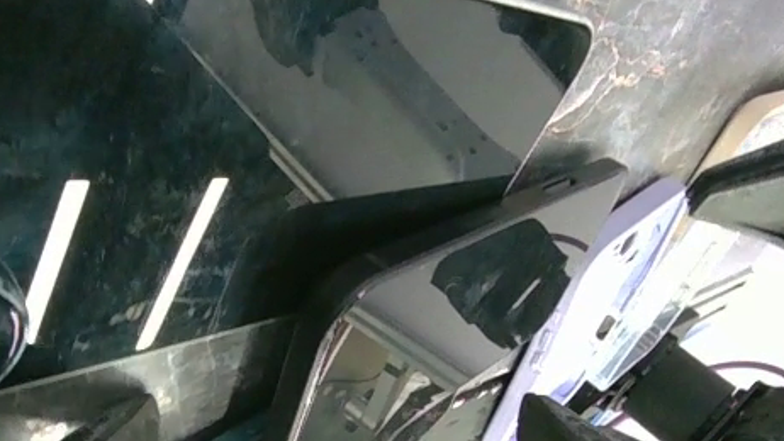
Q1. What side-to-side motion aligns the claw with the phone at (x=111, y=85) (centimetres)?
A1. Left: 2.6 centimetres

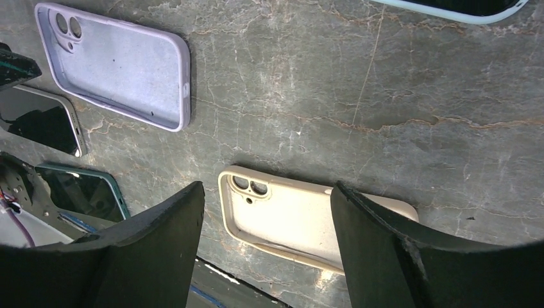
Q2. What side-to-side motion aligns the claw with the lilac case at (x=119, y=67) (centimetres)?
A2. Left: 12.5 centimetres

